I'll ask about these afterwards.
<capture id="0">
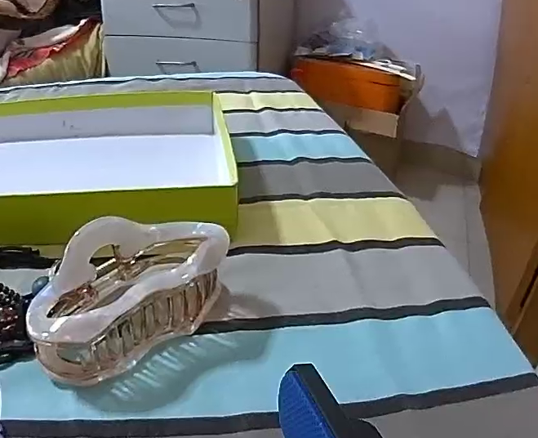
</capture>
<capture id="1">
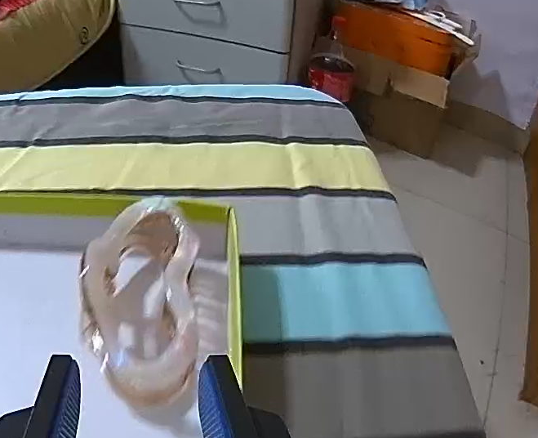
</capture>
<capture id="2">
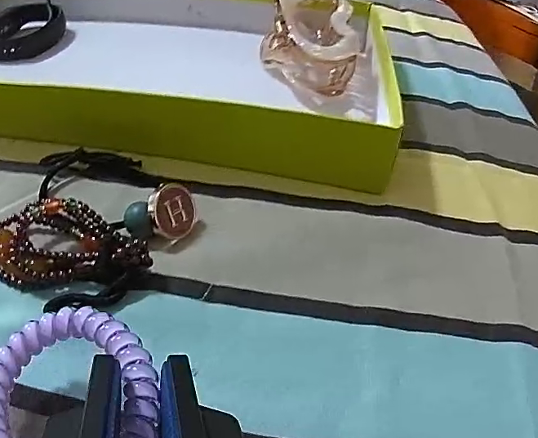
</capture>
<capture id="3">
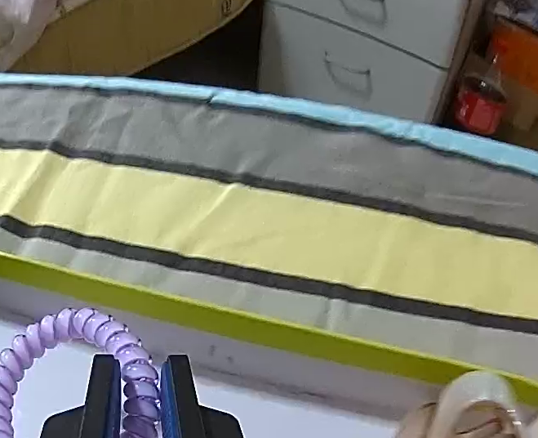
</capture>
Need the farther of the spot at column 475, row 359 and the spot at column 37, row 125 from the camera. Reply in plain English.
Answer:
That would be the spot at column 37, row 125.
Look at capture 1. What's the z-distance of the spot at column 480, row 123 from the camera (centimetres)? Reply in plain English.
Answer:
The depth is 133.1cm.
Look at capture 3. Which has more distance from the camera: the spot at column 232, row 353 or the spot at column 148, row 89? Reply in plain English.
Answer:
The spot at column 148, row 89 is further away.
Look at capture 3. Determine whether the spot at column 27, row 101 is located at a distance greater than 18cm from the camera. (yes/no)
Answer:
yes
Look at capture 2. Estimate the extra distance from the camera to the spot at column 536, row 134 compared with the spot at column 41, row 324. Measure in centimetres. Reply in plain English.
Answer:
My estimate is 15.0cm.
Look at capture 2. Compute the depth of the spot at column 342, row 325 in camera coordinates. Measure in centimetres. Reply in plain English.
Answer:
I'd estimate 16.2cm.
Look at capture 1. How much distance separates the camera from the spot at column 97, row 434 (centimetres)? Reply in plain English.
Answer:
I'd say 17.4cm.
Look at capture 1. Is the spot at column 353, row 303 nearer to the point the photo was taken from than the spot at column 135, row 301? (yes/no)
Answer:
no
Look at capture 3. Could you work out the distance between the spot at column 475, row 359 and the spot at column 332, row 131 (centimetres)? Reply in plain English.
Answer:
The distance is about 13.5cm.
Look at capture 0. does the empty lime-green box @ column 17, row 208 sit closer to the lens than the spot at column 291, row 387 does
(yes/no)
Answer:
no
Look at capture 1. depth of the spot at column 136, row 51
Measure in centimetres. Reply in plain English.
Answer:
That's 103.5cm.
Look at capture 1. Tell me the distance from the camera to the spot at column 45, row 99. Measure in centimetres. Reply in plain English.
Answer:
Depth: 33.9cm.
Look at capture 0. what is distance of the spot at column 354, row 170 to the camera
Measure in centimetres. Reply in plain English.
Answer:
The camera is 34.8cm from the spot at column 354, row 170.
